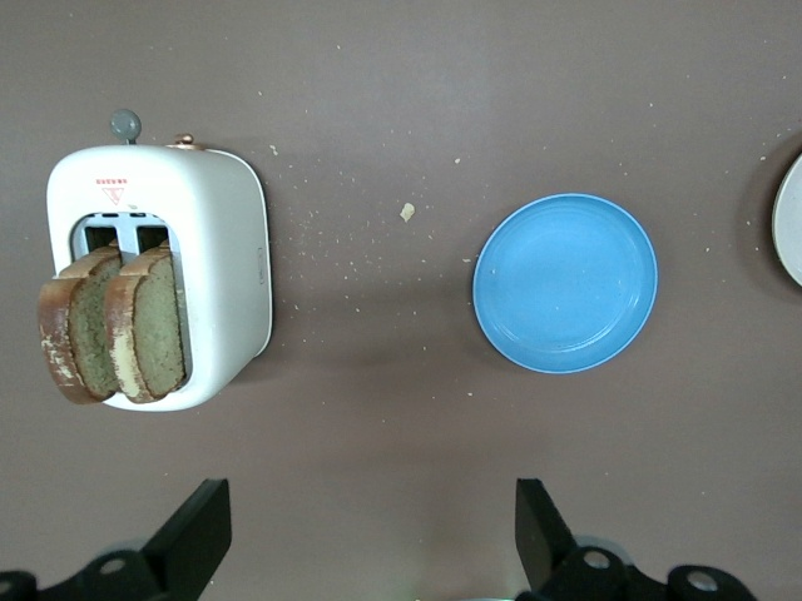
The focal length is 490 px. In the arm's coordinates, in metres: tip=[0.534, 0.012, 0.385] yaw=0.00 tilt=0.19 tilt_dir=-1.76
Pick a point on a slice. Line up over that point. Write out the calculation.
Slice: at (70, 299)
Spot straight below the gripper: (407, 265)
Gap right in the picture ≈ -0.224 m
Gap up in the picture ≈ 0.024 m (measured in the arm's xy plane; from this camera angle, the point appears below the landing spot)
Picture right, in the arm's axes = (cos(yaw), sin(yaw)) = (cos(0.00), sin(0.00)) = (1.000, 0.000)
Picture up, in the arm's axes = (-sin(yaw), cos(yaw)) = (0.000, 1.000)
Move = gap right × picture right + gap up × picture up = -0.224 × (1.000, 0.000) + 0.024 × (0.000, 1.000) = (-0.224, 0.024) m
Target = tip + move = (0.534, 0.012) + (-0.224, 0.024) = (0.310, 0.036) m
Length of the move = √((-0.224)² + 0.024²) = 0.225 m
Lined up already (within 0.02 m)? 0.225 ≥ 0.02, so no
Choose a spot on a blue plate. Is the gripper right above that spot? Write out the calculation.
Blue plate: at (567, 272)
Spot straight below the gripper: (407, 265)
Gap right in the picture ≈ 0.176 m
Gap up in the picture ≈ -0.010 m
Picture right, in the arm's axes = (cos(yaw), sin(yaw)) = (cos(0.00), sin(0.00)) = (1.000, 0.000)
Picture up, in the arm's axes = (-sin(yaw), cos(yaw)) = (0.000, 1.000)
Move = gap right × picture right + gap up × picture up = 0.176 × (1.000, 0.000) + (-0.010) × (0.000, 1.000) = (0.176, -0.010) m
Target = tip + move = (0.534, 0.012) + (0.176, -0.010) = (0.710, 0.002) m
Length of the move = √(0.176² + (-0.010)²) = 0.176 m
Lined up (within 0.02 m)? 0.176 ≥ 0.02, so no
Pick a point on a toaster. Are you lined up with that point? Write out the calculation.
Toaster: at (182, 194)
Spot straight below the gripper: (407, 265)
Gap right in the picture ≈ -0.168 m
Gap up in the picture ≈ 0.089 m
Picture right, in the arm's axes = (cos(yaw), sin(yaw)) = (cos(0.00), sin(0.00)) = (1.000, 0.000)
Picture up, in the arm's axes = (-sin(yaw), cos(yaw)) = (0.000, 1.000)
Move = gap right × picture right + gap up × picture up = -0.168 × (1.000, 0.000) + 0.089 × (0.000, 1.000) = (-0.168, 0.089) m
Target = tip + move = (0.534, 0.012) + (-0.168, 0.089) = (0.366, 0.101) m
Length of the move = √((-0.168)² + 0.089²) = 0.190 m
Lined up (within 0.02 m)? 0.190 ≥ 0.02, so no
